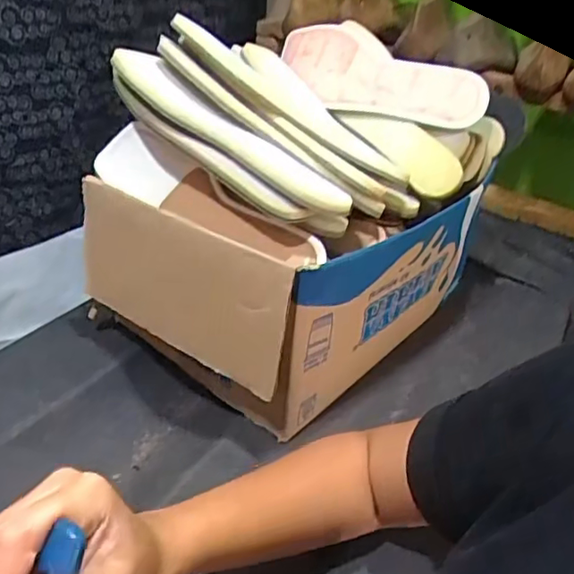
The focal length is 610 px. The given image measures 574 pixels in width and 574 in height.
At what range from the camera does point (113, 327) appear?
625 mm

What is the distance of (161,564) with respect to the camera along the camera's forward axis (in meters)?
0.294

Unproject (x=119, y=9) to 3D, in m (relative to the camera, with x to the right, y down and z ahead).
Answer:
(-0.211, -0.349, 0.762)

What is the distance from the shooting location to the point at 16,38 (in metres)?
0.683

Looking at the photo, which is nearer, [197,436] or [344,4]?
[197,436]

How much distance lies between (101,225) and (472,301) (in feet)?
1.454

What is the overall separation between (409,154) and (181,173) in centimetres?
26.5

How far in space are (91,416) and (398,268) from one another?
0.976ft

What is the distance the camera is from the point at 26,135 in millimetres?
737

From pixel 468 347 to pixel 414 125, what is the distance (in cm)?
23.7

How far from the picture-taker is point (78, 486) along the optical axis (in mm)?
257

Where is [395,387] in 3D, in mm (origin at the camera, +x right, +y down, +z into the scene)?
(105, 97, 584)

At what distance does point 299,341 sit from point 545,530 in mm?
246

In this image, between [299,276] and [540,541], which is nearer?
[540,541]

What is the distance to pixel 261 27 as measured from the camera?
876mm

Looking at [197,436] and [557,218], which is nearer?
[197,436]

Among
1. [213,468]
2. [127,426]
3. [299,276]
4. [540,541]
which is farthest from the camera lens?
[127,426]

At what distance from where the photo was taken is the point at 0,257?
762mm

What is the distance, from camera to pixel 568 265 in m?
0.790

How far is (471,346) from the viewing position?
63.5cm

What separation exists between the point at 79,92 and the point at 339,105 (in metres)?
0.355

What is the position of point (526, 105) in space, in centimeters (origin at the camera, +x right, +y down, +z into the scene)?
(30.2, -22.9, 76.5)

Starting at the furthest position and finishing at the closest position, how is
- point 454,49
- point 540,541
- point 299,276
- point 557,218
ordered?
point 557,218
point 454,49
point 299,276
point 540,541
